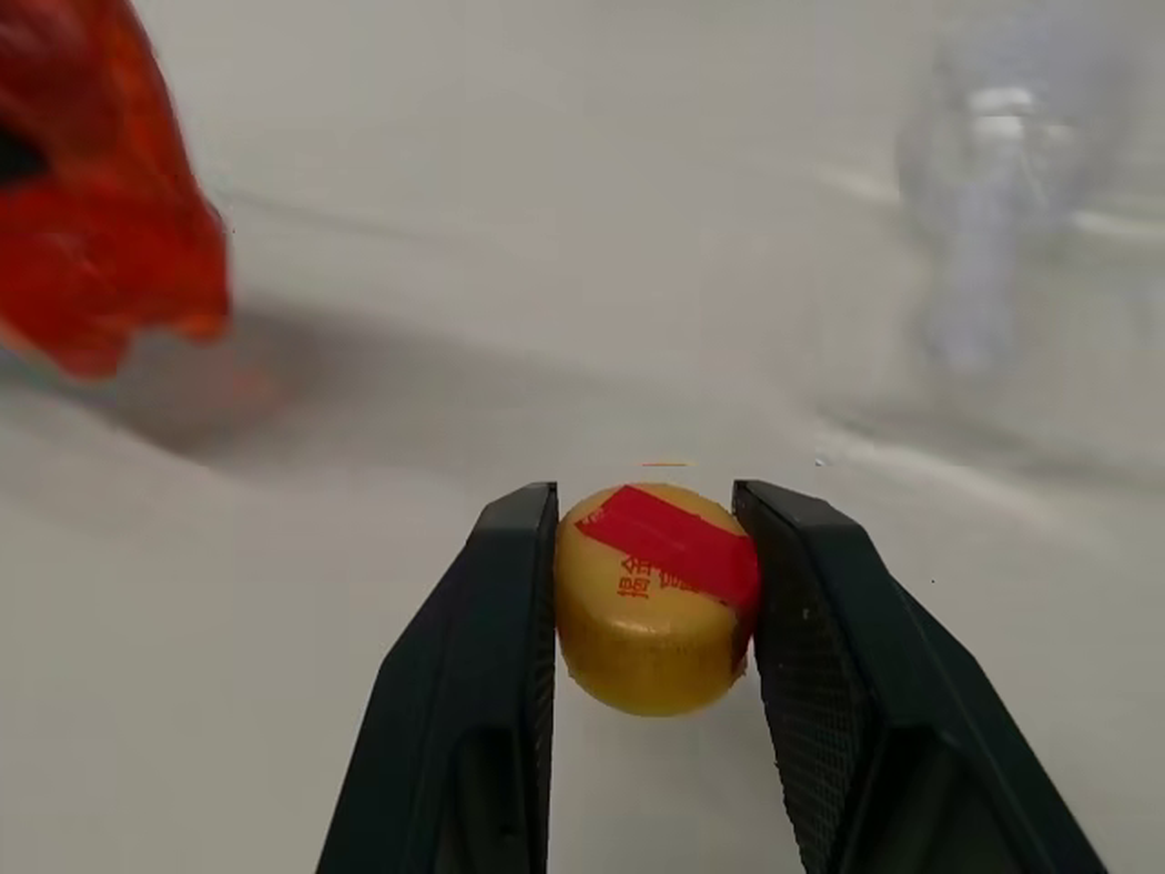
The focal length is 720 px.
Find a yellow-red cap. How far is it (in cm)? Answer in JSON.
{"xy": [658, 598], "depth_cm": 8.0}
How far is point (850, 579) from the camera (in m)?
0.071
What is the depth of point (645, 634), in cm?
7.8
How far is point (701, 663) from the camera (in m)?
0.080
